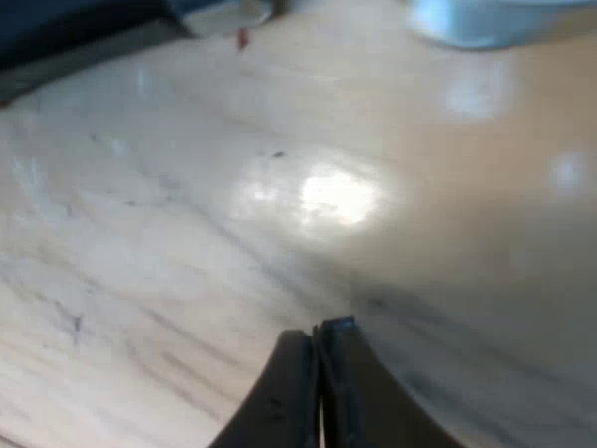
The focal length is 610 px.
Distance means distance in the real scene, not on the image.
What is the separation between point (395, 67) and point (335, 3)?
0.051 ft

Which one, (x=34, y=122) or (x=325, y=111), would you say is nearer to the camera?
(x=325, y=111)

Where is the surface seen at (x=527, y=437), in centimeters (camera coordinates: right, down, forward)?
(4.5, 4.2, 11.8)

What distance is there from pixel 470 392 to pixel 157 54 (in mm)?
92

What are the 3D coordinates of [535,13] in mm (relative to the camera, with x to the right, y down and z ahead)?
(38, -34, 97)

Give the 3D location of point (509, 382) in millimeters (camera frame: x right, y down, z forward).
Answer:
(41, 30, 116)

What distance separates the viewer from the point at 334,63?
0.365 ft

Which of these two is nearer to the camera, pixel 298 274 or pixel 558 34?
pixel 558 34

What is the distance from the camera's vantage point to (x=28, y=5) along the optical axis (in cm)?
10.3

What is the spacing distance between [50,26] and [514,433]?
0.370ft

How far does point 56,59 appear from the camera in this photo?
0.13 metres

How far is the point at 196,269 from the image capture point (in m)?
0.14

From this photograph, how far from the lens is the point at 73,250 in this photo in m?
0.15

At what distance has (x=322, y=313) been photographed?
127mm

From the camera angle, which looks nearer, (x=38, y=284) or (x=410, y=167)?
(x=410, y=167)

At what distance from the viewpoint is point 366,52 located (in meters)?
0.11

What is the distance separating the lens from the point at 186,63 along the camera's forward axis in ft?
0.40

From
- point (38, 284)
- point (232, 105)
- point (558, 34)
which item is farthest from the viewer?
point (38, 284)

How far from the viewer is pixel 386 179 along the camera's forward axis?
11.4 cm

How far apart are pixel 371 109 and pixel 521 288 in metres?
0.04

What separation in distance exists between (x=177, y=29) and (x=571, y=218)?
81mm

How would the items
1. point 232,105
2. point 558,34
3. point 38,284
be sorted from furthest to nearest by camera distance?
point 38,284 > point 232,105 > point 558,34

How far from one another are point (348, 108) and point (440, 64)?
0.02 metres
